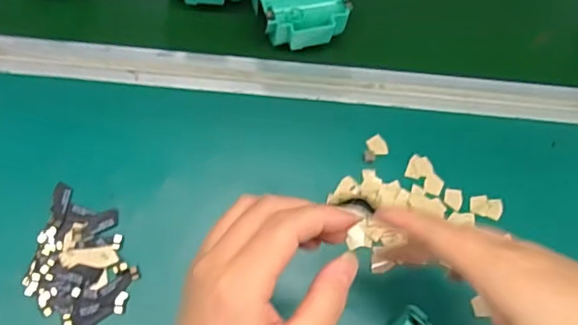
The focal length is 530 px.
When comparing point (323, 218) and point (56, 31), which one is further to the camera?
point (56, 31)

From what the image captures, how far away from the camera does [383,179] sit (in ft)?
1.415

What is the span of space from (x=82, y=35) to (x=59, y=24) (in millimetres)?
23

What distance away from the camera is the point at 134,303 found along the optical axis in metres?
0.369

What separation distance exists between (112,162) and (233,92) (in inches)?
4.62

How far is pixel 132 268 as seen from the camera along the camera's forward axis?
1.235 feet

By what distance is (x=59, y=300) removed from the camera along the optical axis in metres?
0.361

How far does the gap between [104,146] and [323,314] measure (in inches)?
9.52

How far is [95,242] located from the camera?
38.1 centimetres

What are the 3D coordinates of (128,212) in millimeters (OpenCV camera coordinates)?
(-123, 38, 395)

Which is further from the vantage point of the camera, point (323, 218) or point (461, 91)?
point (461, 91)

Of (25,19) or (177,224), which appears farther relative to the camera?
(25,19)

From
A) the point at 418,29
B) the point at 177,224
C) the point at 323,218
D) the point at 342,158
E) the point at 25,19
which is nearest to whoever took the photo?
the point at 323,218

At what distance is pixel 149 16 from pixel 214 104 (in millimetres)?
120

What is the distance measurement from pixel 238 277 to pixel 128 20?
33.6 centimetres

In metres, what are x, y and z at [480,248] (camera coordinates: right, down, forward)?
(0.099, 0.046, 0.284)

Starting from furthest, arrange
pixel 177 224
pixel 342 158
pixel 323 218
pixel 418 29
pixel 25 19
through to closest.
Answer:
pixel 418 29, pixel 25 19, pixel 342 158, pixel 177 224, pixel 323 218

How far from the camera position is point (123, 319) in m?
0.364

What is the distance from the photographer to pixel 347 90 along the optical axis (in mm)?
462

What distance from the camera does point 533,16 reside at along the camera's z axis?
53.4 cm

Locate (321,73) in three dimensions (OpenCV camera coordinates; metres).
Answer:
(0.026, -0.074, 0.468)

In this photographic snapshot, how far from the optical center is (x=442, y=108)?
470 mm

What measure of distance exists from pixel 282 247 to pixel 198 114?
21.4 centimetres
